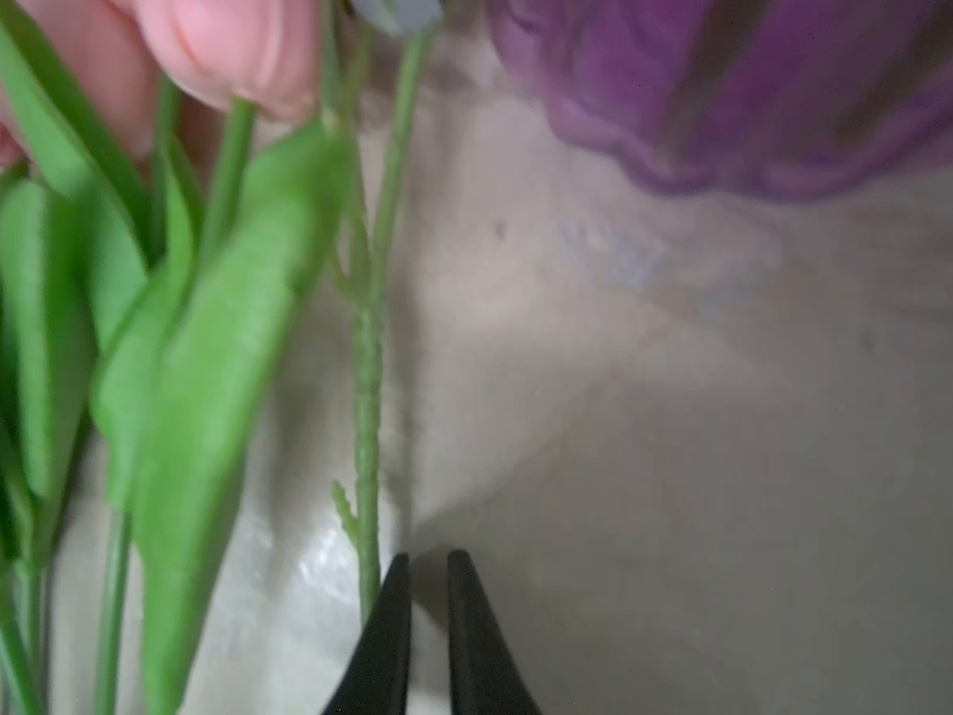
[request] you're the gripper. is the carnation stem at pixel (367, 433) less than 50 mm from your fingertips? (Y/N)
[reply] Y.
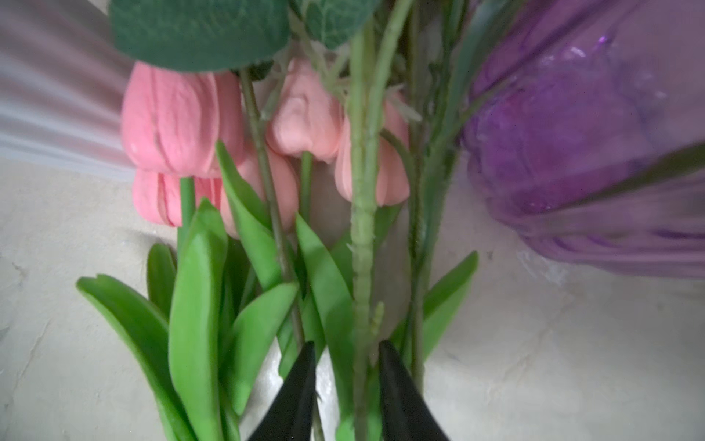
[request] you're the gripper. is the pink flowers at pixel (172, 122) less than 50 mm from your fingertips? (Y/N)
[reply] N.
